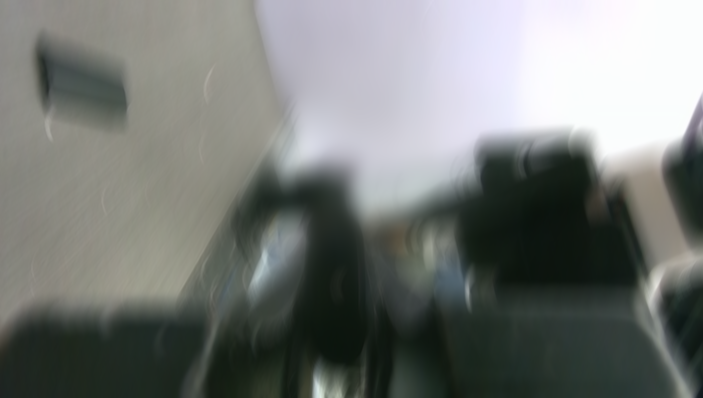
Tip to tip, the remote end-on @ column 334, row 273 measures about 4.6 cm.
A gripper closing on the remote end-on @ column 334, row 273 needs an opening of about 1.5 cm.
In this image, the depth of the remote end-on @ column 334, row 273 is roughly 9.2 cm.
